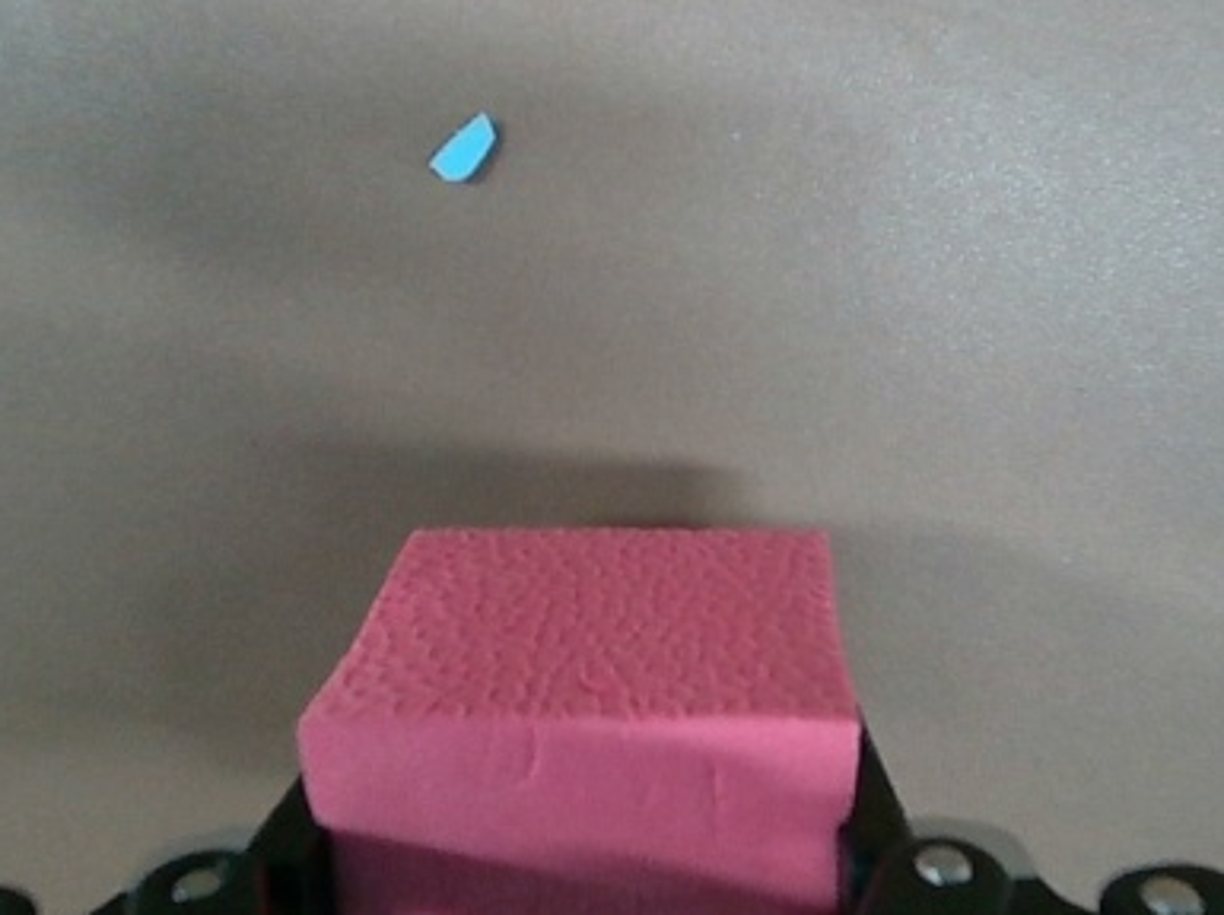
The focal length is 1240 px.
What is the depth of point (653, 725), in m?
0.120
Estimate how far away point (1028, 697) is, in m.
0.218
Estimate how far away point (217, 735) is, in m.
0.220
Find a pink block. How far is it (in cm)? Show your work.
Pixel: (583, 738)
Edges: (309, 794), (850, 794)
Apparent size = 850 − 309 = 541 px
True size ≈ 5.5 cm
Depth = focal length × true size / apparent size = 1240 × 5.5 / 541 = 12.6 cm
